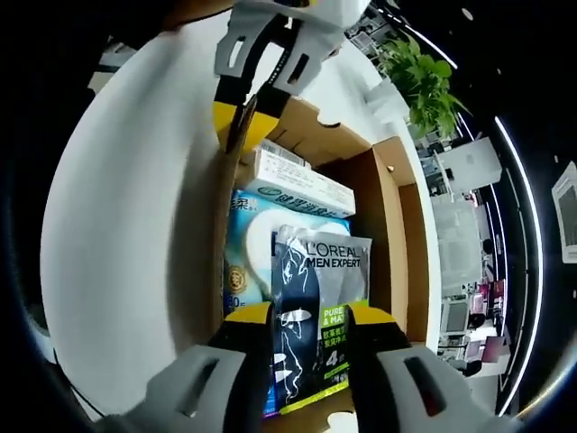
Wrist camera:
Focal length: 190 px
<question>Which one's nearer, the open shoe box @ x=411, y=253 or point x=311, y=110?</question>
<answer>point x=311, y=110</answer>
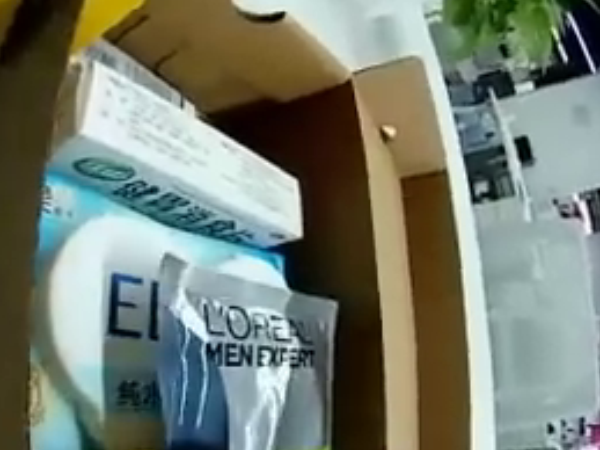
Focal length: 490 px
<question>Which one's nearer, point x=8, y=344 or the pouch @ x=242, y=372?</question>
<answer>point x=8, y=344</answer>
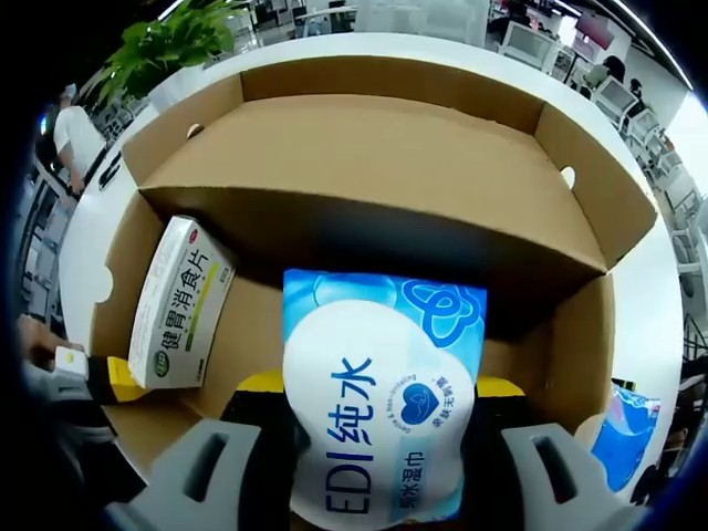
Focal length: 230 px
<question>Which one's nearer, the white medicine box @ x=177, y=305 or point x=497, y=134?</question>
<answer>white medicine box @ x=177, y=305</answer>
